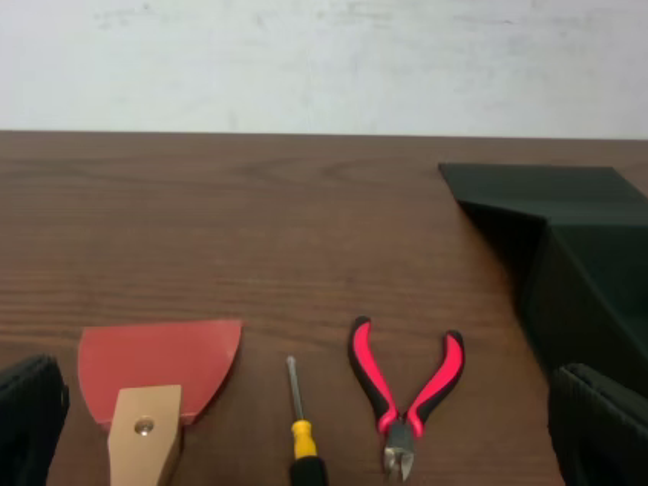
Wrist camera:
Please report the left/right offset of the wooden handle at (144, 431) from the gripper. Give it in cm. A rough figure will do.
9 centimetres left.

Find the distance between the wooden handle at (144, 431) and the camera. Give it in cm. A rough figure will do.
26 centimetres.

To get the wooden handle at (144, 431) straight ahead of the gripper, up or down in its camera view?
Down.

